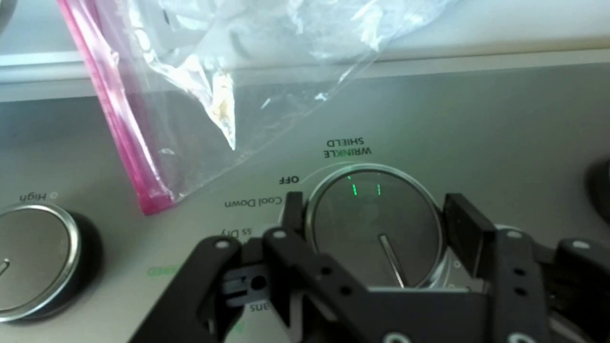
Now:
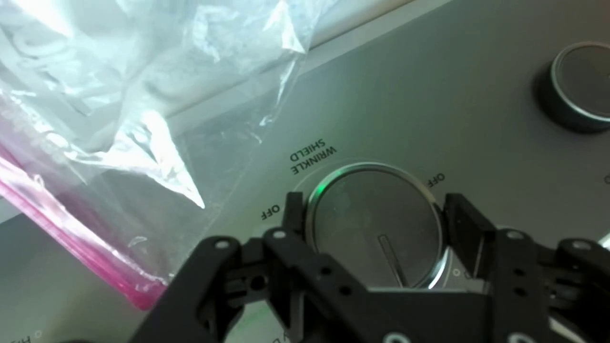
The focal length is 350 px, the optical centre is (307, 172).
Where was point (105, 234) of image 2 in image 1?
[144, 129]
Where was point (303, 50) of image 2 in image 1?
[377, 50]
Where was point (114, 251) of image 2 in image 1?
[145, 148]
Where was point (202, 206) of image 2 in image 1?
[233, 147]
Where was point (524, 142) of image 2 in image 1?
[556, 217]
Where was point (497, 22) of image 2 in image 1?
[571, 102]
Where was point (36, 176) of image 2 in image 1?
[115, 53]
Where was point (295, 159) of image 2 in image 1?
[331, 145]
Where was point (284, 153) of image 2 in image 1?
[322, 136]
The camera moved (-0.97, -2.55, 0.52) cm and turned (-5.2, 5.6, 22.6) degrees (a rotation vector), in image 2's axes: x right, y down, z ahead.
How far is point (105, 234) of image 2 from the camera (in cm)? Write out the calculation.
Match in image 1: (144, 129)
Lens distortion: small
Corrected for the turn = (144, 129) rotated by (5.2, -5.6, -22.6) degrees = (89, 171)
Disparity in y = 171 - 234 = -63 px
Pixels from centre = 171 - 172 = -1 px
Depth = (focal length · move down - pixels from centre · move ahead) / disparity = (350 · (-2.55) - (-1) · 0.52) / (-63) = (-892.5 - (-0.52)) / (-63) = -891.98 / (-63) = 14.2 cm
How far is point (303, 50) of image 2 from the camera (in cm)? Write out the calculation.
Match in image 1: (377, 50)
Lens distortion: small
Corrected for the turn = (377, 50) rotated by (5.2, -5.6, -22.6) degrees = (285, 3)
Disparity in y = 3 - 50 = -47 px
Pixels from centre = 3 - 172 = -169 px
Depth = (focal length · move down - pixels from centre · move ahead) / disparity = (350 · (-2.55) - (-169) · 0.52) / (-47) = (-892.5 - (-87.88)) / (-47) = -804.62 / (-47) = 17.1 cm
